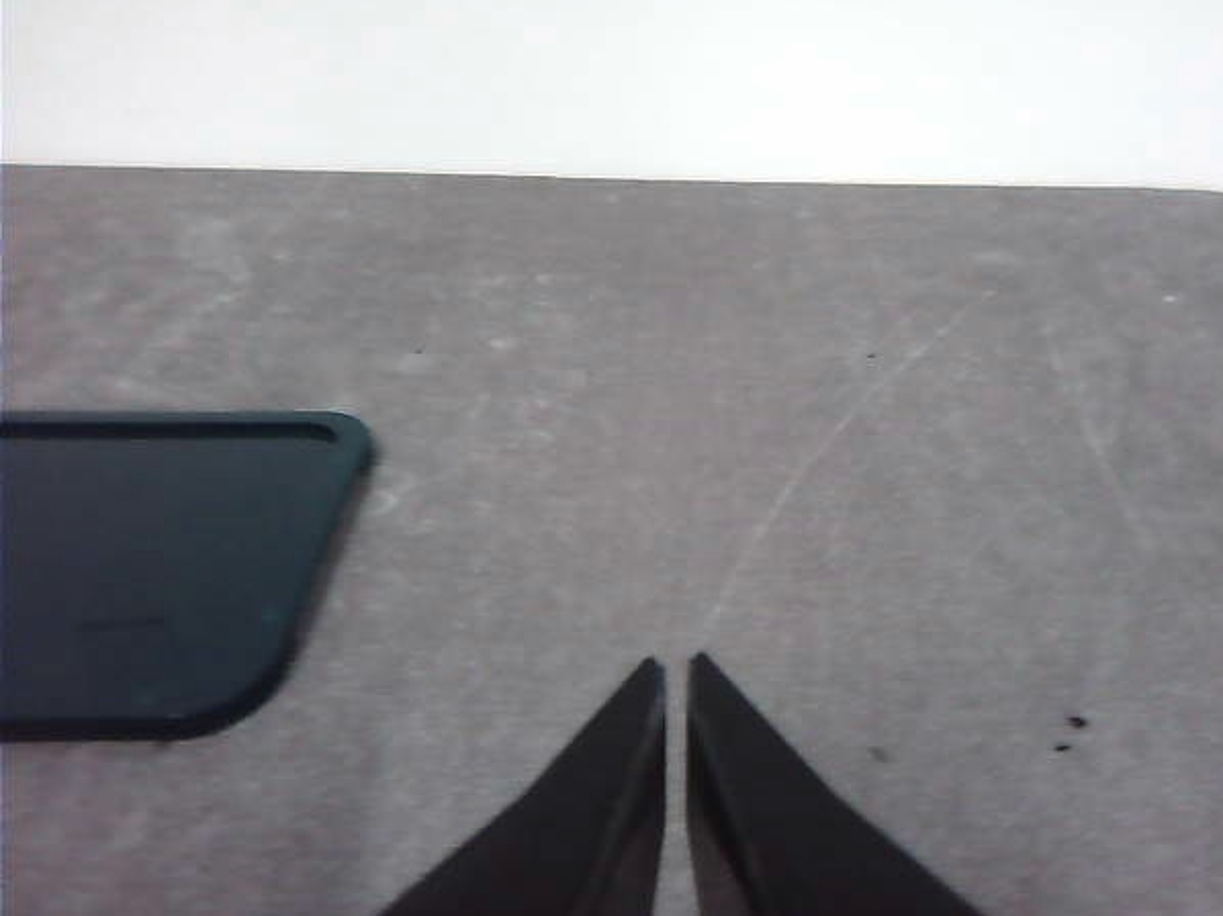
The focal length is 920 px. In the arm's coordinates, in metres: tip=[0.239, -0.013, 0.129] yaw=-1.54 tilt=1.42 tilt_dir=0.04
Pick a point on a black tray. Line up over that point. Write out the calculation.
Black tray: pixel (152, 569)
Spot straight below the gripper: below the image
Error right in the image ≈ -0.174 m
Error up in the image ≈ 0.154 m
Image right, in the arm's axes = (cos(yaw), sin(yaw)) = (cos(-1.54), sin(-1.54)) = (0.031, -1.000)
Image up, in the arm's axes = (-sin(yaw), cos(yaw)) = (1.000, 0.031)
Move = error right · image right + error up · image up = -0.174 · (0.031, -1.000) + 0.154 · (1.000, 0.031) = (0.149, 0.179) m
New position = tip + move = (0.239, -0.013) + (0.149, 0.179) = (0.388, 0.166) m
Distance to move = √(0.149² + 0.179²) = 0.233 m
Lined up already (within 0.02 m)? 0.233 ≥ 0.02, so no
